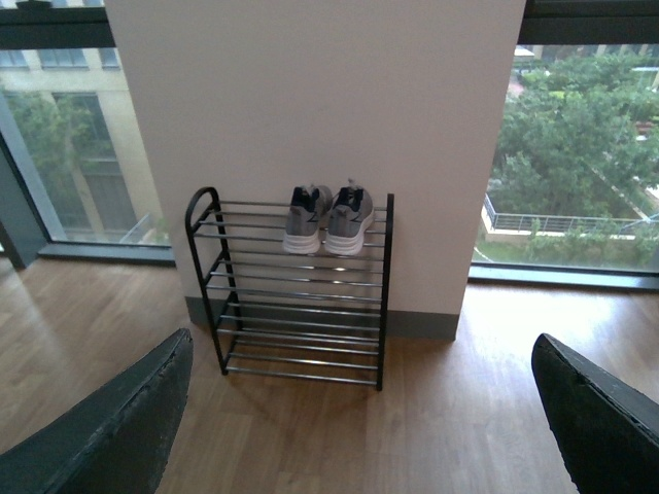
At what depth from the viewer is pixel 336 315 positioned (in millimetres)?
1224

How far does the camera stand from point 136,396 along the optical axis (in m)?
0.076

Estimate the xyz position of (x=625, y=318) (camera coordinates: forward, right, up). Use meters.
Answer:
(1.304, 0.950, -0.214)

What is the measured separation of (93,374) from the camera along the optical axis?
3.906ft

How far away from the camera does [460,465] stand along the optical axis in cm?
91.5

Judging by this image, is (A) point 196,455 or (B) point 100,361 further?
(B) point 100,361

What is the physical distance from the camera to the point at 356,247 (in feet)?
3.213

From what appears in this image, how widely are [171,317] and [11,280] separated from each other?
2.342ft

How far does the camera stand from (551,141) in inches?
49.50

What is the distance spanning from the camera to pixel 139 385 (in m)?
0.078

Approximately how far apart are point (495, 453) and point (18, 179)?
1902 millimetres

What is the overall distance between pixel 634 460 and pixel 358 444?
0.977m

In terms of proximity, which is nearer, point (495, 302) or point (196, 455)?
point (196, 455)

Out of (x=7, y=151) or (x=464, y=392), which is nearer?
(x=464, y=392)

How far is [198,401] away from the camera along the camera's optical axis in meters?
1.048

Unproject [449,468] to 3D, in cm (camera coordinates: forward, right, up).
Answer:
(90.8, 26.7, -48.5)

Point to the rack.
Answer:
[383, 279]

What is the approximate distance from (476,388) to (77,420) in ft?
3.772
